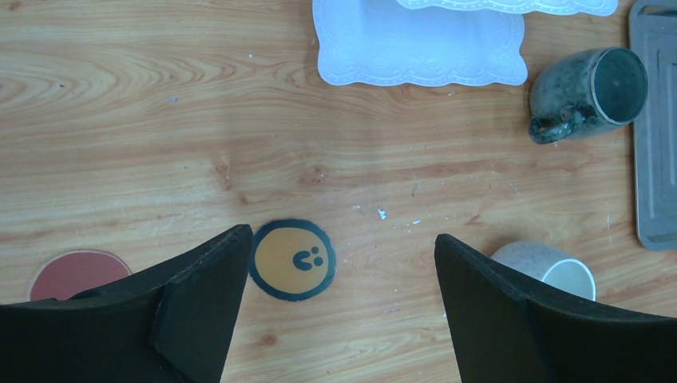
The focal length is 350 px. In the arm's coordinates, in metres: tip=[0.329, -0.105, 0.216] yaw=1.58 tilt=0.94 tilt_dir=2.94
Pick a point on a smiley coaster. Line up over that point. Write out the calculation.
Smiley coaster: at (292, 271)
Going straight down, the gripper lands at: (289, 219)
Error right in the image ≈ 0.005 m
Error up in the image ≈ -0.053 m
Image right, in the arm's axes = (cos(yaw), sin(yaw)) = (cos(1.58), sin(1.58)) = (-0.009, 1.000)
Image up, in the arm's axes = (-sin(yaw), cos(yaw)) = (-1.000, -0.009)
Move = error right · image right + error up · image up = 0.005 · (-0.009, 1.000) + (-0.053) · (-1.000, -0.009) = (0.053, 0.005) m
New position = tip + move = (0.329, -0.105) + (0.053, 0.005) = (0.382, -0.100) m
Length of the move = √(0.053² + 0.005²) = 0.053 m
Lined up before moving (within 0.02 m)? 0.053 ≥ 0.02, so no
